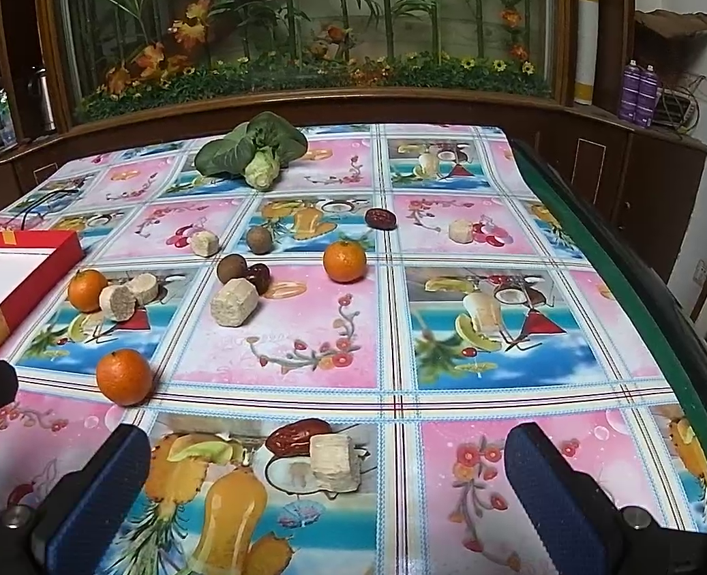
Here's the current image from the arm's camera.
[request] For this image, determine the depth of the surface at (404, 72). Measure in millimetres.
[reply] In this image, the depth of the surface at (404, 72) is roughly 1210 mm.
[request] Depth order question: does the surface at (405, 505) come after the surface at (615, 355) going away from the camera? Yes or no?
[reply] no
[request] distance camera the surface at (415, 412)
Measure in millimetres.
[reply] The surface at (415, 412) has a depth from the camera of 210 mm.
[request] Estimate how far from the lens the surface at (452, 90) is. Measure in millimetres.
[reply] Relative to the camera, the surface at (452, 90) sits at a depth of 1199 mm.
